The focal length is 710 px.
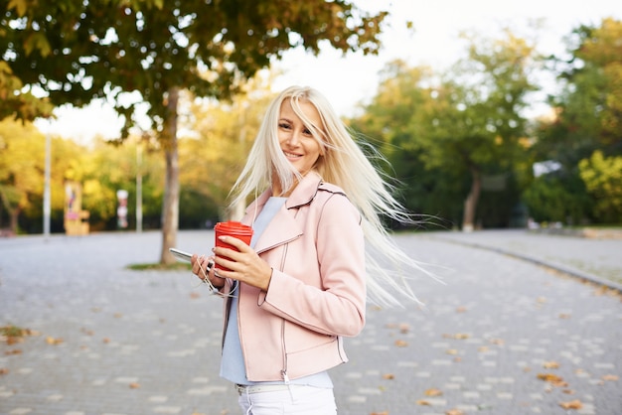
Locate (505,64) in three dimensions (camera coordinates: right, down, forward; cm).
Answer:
(1187, -878, 4369)

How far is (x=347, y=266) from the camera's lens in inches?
81.3

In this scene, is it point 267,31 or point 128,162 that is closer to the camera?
point 267,31

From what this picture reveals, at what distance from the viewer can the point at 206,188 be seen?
139 feet

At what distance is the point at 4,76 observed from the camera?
581 centimetres

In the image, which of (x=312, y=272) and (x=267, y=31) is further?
(x=267, y=31)

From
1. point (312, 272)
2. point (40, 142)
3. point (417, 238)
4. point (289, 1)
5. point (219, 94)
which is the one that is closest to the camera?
point (312, 272)

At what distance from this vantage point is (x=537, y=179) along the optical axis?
145 feet

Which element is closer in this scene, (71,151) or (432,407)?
(432,407)

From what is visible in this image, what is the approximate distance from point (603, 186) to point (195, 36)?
29621 millimetres

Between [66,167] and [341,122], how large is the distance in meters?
61.9

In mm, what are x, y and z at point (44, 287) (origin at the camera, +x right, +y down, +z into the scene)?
(-5352, 1604, 14336)

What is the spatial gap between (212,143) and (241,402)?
2344 centimetres

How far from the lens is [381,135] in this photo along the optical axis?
54594 millimetres

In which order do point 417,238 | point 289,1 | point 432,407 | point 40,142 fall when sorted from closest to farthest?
point 432,407 → point 289,1 → point 417,238 → point 40,142

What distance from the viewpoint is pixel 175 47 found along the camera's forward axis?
32.3 ft

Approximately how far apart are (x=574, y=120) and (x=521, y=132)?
431cm

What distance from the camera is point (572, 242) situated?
28219mm

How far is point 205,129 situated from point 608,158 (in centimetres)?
2176

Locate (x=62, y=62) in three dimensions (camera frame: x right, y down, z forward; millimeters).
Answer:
(-2906, -1699, 8344)

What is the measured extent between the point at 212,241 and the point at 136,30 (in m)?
28.8

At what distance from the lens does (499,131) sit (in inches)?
1745

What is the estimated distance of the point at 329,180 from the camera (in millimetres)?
2477
